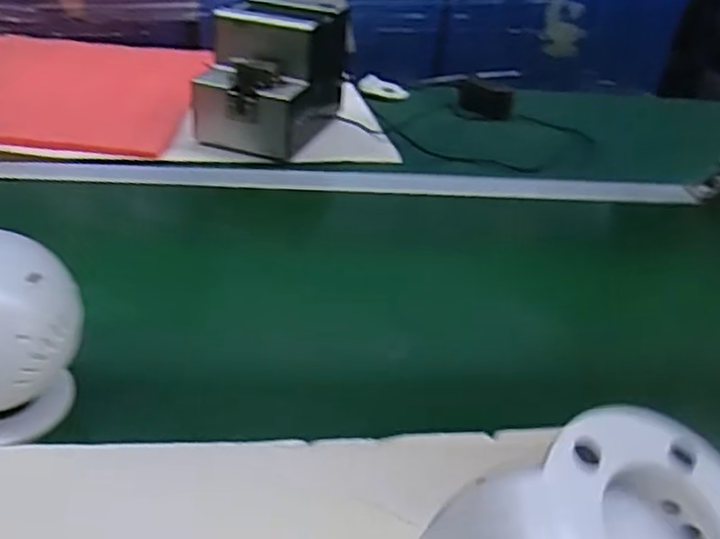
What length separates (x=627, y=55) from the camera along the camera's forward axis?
127.4 centimetres

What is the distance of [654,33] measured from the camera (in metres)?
1.248

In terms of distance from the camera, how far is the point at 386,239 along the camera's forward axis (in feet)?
4.075

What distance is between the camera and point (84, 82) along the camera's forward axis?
1063 mm

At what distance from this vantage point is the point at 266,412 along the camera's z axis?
127.0 cm

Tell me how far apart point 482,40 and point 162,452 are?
0.980m

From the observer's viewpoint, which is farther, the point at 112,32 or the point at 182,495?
the point at 112,32

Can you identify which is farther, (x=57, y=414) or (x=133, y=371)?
(x=133, y=371)

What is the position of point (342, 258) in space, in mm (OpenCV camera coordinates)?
(-32, -20, 1255)

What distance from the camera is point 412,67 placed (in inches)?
47.60

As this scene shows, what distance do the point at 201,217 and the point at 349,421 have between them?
44.9 centimetres

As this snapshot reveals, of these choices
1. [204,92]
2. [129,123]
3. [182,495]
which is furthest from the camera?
[129,123]

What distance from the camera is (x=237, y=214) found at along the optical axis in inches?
48.06

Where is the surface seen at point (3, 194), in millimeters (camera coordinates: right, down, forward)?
(-626, -132, 1204)

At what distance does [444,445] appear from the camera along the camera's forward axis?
44.8 cm

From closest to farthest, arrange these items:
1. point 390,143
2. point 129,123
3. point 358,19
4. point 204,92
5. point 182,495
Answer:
point 182,495 → point 204,92 → point 390,143 → point 129,123 → point 358,19

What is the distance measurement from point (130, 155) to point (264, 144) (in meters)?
0.152

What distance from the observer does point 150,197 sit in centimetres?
117.1

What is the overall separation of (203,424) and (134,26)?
2.267 ft

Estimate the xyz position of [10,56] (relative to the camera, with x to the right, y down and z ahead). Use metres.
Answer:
(-0.542, -0.331, 1.058)

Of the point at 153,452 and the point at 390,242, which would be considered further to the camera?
the point at 390,242

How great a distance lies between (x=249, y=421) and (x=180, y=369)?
155mm

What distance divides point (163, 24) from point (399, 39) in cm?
39.3
